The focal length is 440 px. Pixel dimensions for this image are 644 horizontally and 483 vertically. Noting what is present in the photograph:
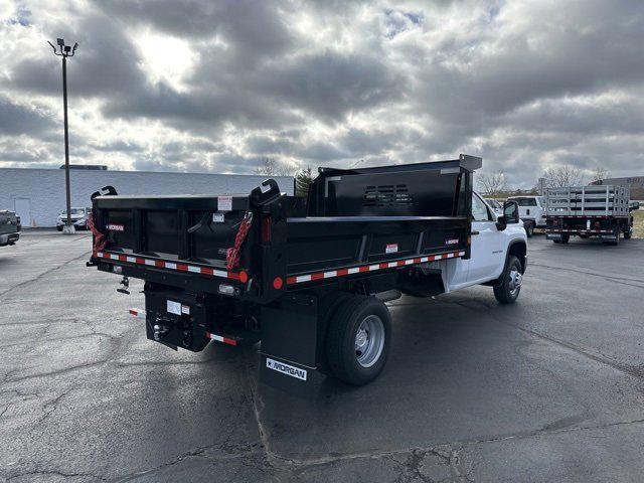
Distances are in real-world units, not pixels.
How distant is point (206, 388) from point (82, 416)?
3.44ft

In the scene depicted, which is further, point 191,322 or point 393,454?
point 191,322

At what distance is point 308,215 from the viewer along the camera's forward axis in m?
6.93

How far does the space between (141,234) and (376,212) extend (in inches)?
132

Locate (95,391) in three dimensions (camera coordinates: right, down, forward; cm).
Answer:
(-213, 141, 416)

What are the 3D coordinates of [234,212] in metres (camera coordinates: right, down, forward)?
(-0.67, -0.22, 3.42)

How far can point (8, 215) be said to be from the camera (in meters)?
13.9

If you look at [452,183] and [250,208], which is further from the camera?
[452,183]

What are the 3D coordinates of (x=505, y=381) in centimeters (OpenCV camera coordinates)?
(184, 141, 445)

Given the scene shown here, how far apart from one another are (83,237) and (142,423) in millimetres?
23080

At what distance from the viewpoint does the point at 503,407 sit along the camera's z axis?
3.90 meters

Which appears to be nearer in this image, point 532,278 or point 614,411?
point 614,411

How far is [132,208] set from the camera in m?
4.34

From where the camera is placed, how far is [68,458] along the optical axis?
310 cm

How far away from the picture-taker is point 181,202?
3.82 meters

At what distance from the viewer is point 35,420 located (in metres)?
3.62

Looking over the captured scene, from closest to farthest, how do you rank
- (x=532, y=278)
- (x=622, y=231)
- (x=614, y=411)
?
(x=614, y=411)
(x=532, y=278)
(x=622, y=231)

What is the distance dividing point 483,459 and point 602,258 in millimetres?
14295

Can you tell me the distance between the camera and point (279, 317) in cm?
394

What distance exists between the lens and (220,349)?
532 centimetres

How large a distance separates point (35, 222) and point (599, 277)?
1559 inches

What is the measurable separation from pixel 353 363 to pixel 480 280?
354 cm

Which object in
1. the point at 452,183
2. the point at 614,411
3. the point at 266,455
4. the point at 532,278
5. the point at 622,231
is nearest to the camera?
the point at 266,455
